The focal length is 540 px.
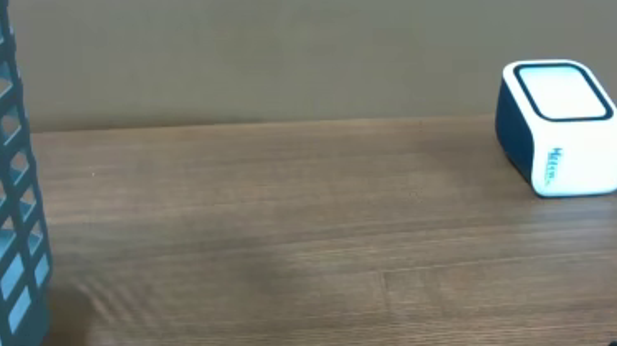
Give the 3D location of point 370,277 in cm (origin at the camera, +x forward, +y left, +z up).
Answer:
(37.8, -4.4, -7.5)

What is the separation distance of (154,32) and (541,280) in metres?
0.453

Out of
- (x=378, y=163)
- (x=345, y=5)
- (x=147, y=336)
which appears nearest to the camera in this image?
(x=147, y=336)

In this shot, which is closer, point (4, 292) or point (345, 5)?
point (4, 292)

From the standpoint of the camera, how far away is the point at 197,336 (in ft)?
1.089

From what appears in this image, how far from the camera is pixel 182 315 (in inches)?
13.79

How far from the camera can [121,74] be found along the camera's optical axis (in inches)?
23.75

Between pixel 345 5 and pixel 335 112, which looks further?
pixel 335 112

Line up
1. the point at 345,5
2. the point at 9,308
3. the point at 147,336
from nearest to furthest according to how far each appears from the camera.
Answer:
the point at 9,308 < the point at 147,336 < the point at 345,5

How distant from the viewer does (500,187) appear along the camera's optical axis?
48.3 cm

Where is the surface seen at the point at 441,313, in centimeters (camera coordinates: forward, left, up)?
(34.4, -8.7, -9.2)

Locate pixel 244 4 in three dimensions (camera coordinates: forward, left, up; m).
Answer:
(0.570, 0.066, 0.178)

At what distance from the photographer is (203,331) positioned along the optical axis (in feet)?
1.103

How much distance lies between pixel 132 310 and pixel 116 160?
0.235 m

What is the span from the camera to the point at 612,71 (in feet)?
2.037

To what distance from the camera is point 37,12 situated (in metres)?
0.568

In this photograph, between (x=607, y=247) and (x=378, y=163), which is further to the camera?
(x=378, y=163)

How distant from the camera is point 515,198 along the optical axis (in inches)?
18.31

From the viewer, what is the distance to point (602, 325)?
1.079ft

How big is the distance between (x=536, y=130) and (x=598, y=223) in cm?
9.0

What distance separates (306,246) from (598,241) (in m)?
0.226

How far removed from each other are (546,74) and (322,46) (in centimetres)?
23.4
